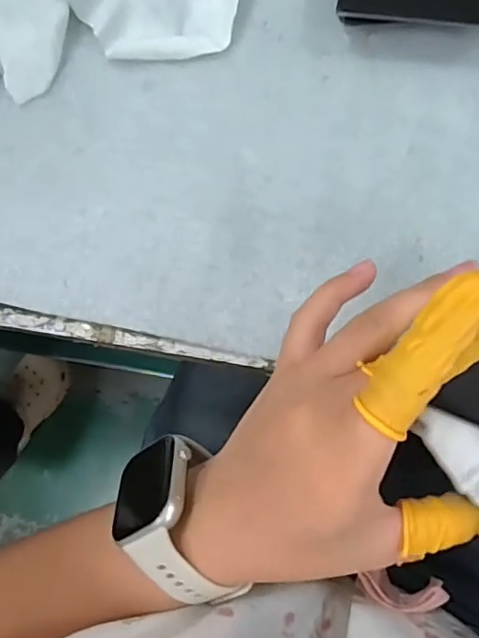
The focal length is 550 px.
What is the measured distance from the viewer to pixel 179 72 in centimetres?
31.6

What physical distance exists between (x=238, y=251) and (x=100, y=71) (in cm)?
13.6

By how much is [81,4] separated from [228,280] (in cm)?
17.4

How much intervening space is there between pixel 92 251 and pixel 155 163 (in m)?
0.06

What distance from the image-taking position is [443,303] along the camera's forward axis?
0.548 feet

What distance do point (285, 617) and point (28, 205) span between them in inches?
10.05

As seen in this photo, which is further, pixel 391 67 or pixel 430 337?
pixel 391 67

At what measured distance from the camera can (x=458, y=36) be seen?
30.0 centimetres

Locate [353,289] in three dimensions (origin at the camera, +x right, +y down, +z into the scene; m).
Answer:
(0.046, -0.012, 0.224)

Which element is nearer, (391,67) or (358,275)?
(358,275)

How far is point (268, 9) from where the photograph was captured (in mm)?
317

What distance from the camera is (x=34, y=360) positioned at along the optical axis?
3.447ft

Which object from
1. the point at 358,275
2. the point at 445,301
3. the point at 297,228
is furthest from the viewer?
the point at 297,228

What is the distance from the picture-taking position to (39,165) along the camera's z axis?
31.8 cm

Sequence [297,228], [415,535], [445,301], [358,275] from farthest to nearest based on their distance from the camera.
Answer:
1. [297,228]
2. [358,275]
3. [415,535]
4. [445,301]

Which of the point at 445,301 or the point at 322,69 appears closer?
the point at 445,301

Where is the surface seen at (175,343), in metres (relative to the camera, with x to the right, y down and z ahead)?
(-0.035, 0.014, 0.298)

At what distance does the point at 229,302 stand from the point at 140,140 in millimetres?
107

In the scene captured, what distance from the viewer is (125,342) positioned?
0.997 ft

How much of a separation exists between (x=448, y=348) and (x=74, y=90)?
26.4 cm

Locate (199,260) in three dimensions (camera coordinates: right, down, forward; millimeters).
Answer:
(-21, -31, 297)

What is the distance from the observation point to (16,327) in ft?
1.02

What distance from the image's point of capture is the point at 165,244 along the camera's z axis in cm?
30.1
